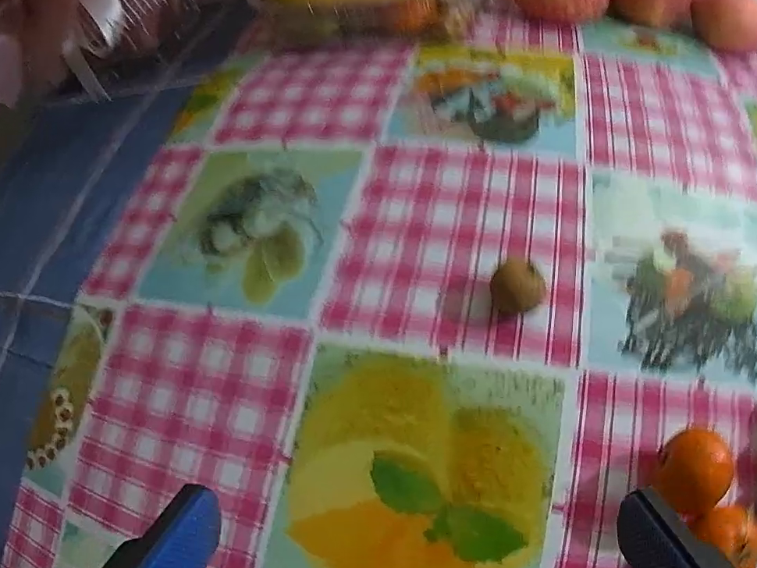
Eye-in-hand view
I need the width of the small brown fruit seen at (517, 285). (Unit: mm) A rough figure will do. Number only. 24
